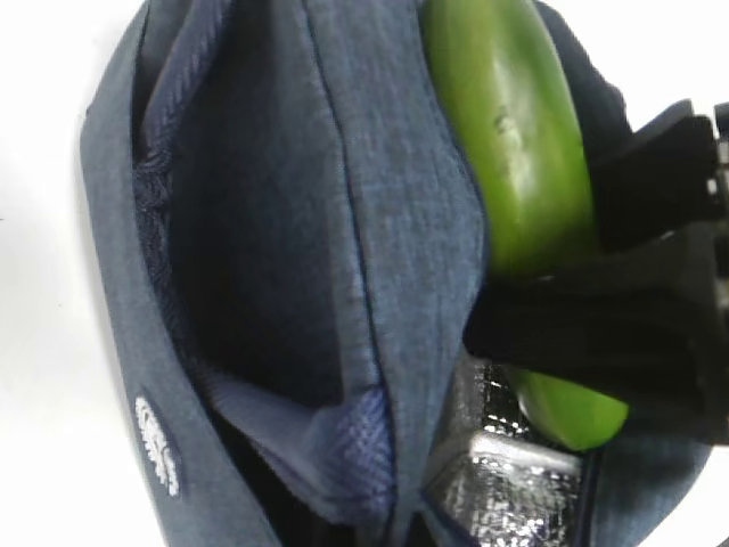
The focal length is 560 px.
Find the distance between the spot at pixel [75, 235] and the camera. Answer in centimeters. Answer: It's 29.0 centimeters away.
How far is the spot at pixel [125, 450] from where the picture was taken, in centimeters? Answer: Close to 27.2 centimeters.
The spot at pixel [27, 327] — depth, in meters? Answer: The spot at pixel [27, 327] sits about 0.271 meters away.
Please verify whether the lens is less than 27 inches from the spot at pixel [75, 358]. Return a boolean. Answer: true
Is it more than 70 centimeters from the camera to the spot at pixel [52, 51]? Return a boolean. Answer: false
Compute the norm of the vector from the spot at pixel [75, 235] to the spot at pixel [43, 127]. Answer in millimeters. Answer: Somewhere around 62 millimeters.
